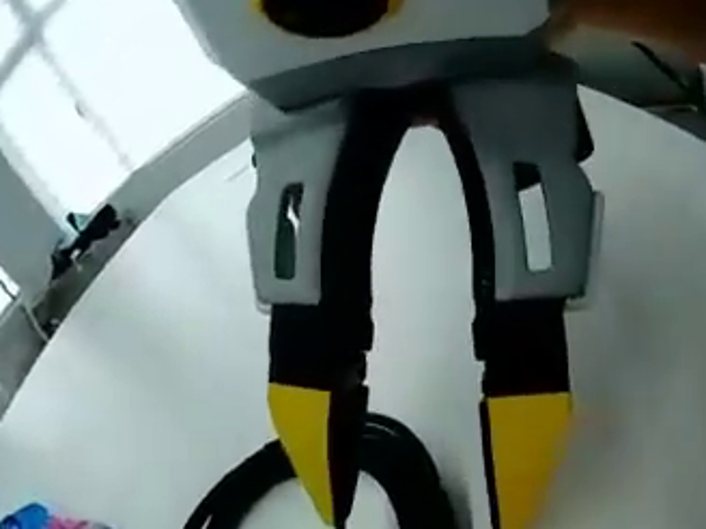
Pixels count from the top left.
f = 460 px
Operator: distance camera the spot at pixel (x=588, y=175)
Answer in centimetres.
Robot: about 27 cm
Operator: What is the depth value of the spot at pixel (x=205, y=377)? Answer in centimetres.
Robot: about 31 cm
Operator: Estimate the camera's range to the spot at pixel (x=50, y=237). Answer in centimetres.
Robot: about 239 cm
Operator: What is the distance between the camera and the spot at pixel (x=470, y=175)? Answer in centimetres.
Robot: about 12 cm
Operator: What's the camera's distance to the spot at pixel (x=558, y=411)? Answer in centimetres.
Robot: about 11 cm
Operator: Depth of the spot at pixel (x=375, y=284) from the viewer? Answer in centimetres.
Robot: about 29 cm
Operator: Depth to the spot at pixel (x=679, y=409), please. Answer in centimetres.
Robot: about 12 cm
